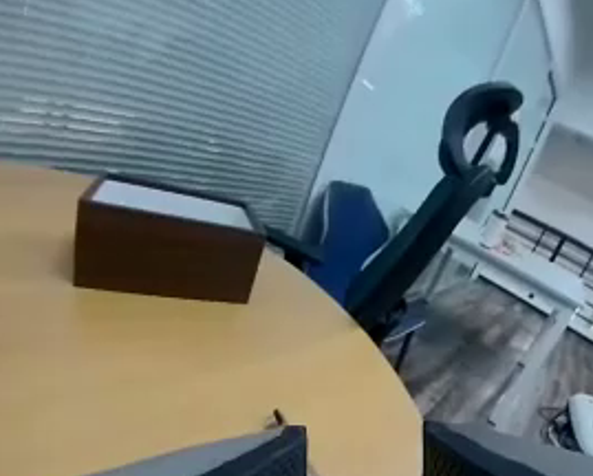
Check whether the point at x=446, y=331 lies at a greater depth than the point at x=230, y=247.
Answer:
Yep.
Depth of the point at x=426, y=142 from the viewer? Roughly is fine.
Answer:
Around 1.6 meters.
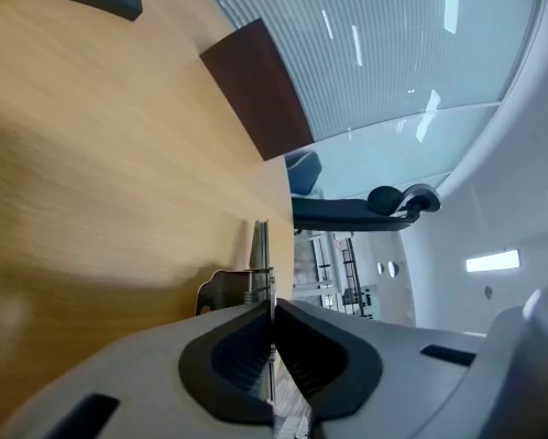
Check whether the point at x=337, y=272 lies at a greater depth than the point at x=379, y=294.
Answer:
Nope.
Depth of the point at x=303, y=252 from the viewer? Roughly is fine.
Answer:
Around 3.3 meters.
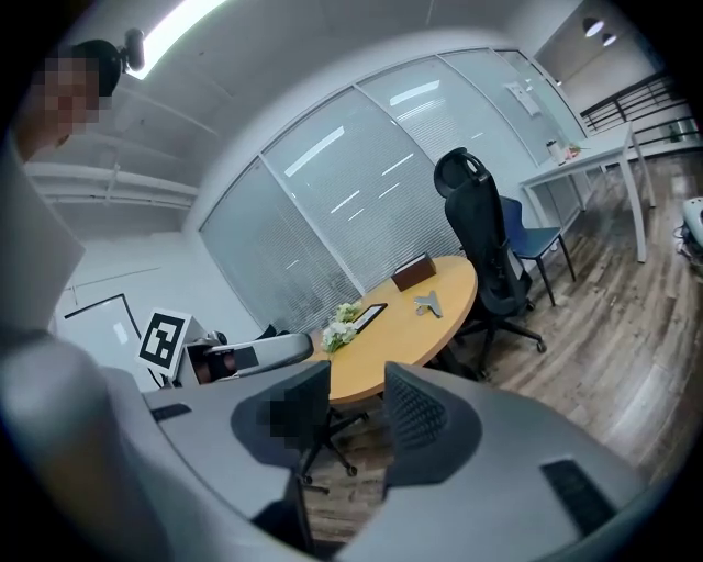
Check whether the point at x=327, y=322 lies at a greater depth than the point at x=488, y=272.
Answer:
Yep.
Depth of the point at x=450, y=312 from the viewer? Roughly is fine.
Answer:
Around 0.4 meters.
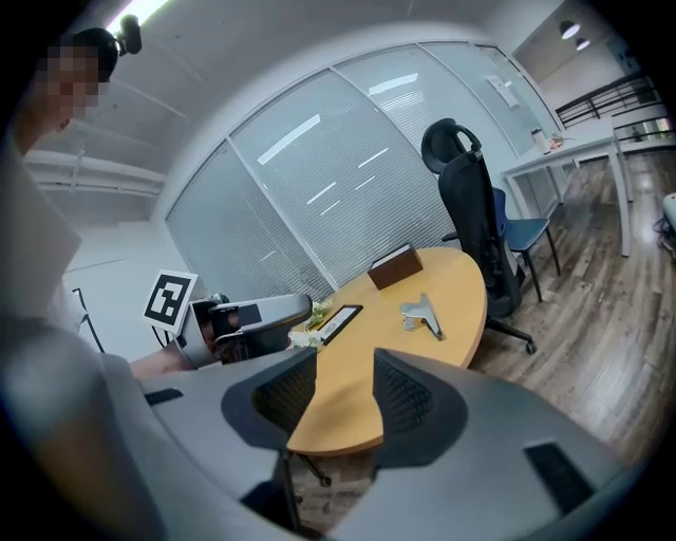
Check whether the point at x=196, y=220 lies at a greater depth than the point at x=315, y=130.
Answer:
Yep.
Depth of the point at x=227, y=168 from the viewer? Roughly is fine.
Answer:
Around 1.0 meters.
